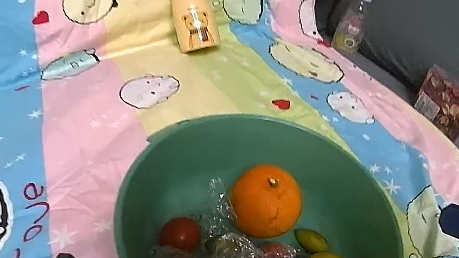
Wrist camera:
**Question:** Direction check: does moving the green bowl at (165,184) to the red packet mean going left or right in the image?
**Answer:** right

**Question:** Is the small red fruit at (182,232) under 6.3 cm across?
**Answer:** yep

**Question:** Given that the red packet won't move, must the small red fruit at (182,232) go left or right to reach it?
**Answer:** right

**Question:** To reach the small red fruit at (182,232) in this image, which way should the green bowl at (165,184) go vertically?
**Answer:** down

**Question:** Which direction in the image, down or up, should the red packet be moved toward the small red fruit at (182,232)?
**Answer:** down

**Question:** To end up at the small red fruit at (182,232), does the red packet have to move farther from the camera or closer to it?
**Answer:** closer

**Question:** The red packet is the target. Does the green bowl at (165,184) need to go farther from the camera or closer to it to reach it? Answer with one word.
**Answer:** farther

